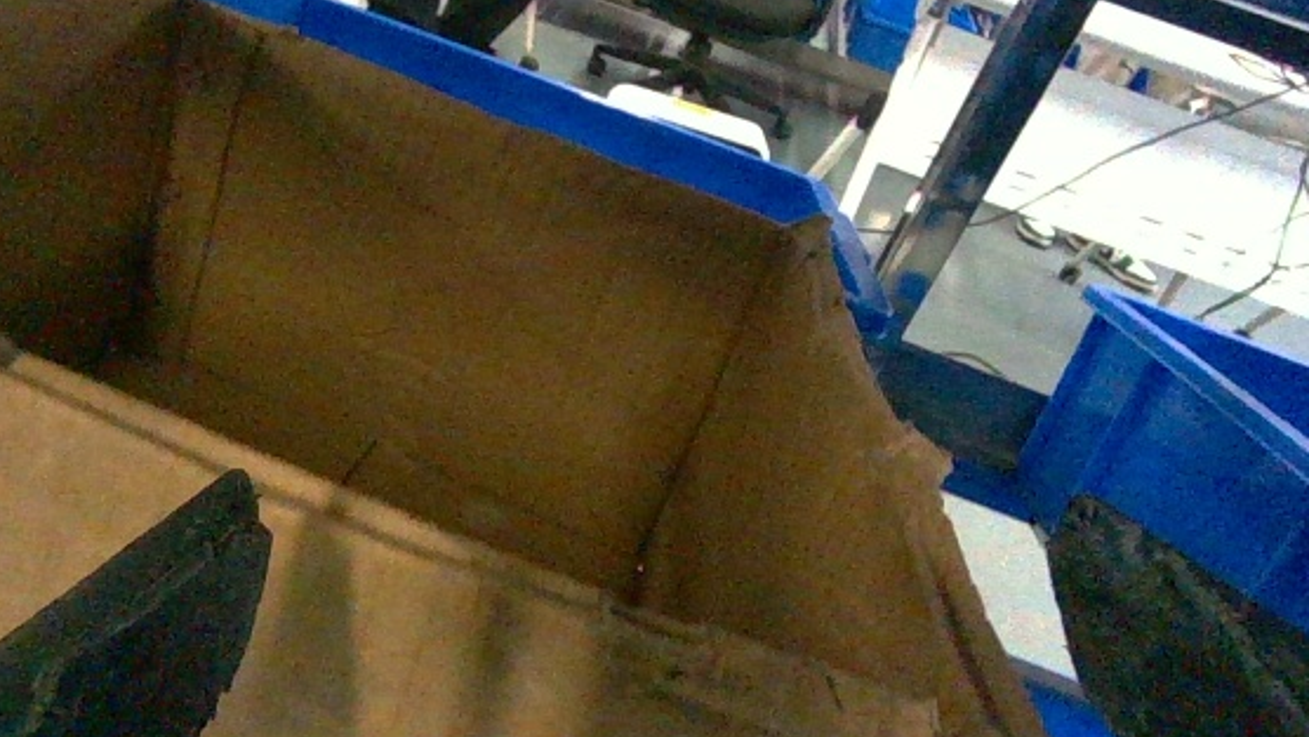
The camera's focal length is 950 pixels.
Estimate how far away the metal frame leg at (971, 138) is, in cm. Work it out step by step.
True size ≈ 4.5 cm
Edge pixels: (952, 128), (1003, 157)
Apparent size = √((1003 − 952)² + (157 − 128)²) = 59 px
Depth = focal length × true size ÷ apparent size = 950 × 4.5 ÷ 59 = 72.5 cm
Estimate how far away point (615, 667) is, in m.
0.130
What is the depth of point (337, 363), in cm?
46.4
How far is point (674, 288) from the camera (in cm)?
41.7
